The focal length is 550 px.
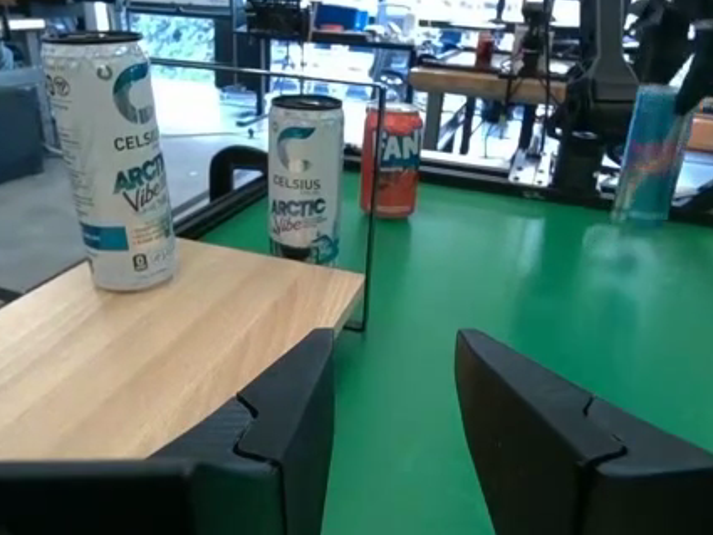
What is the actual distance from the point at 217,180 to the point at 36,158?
352.1cm

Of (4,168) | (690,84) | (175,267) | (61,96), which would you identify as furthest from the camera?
(4,168)

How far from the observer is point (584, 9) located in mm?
676

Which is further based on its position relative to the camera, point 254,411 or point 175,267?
point 175,267

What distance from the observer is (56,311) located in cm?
34.0

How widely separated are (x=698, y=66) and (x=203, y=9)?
449.6cm

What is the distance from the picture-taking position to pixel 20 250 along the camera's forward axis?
2.527 metres

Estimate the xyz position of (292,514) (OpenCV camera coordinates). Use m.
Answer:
(-0.008, 0.029, 0.064)

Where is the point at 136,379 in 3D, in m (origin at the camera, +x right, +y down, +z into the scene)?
(-0.116, 0.059, 0.285)

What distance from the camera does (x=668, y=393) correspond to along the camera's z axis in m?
0.386

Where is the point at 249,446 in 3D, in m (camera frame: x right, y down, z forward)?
(-0.012, 0.020, 0.061)

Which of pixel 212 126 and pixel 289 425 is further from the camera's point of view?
pixel 212 126

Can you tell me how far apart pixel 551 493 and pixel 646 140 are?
54.8 cm

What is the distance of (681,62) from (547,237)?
0.723 ft

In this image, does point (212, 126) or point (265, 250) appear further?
point (212, 126)

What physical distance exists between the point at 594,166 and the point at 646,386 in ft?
1.316

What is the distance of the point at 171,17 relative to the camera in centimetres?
441.0

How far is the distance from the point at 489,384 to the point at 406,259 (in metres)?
0.477

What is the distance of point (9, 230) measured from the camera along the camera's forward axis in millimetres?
2719

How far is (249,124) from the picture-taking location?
13.808 feet

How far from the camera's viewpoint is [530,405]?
7.3 centimetres

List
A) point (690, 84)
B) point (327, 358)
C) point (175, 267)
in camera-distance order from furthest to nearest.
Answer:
point (690, 84)
point (175, 267)
point (327, 358)

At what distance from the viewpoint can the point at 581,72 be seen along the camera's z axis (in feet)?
2.201
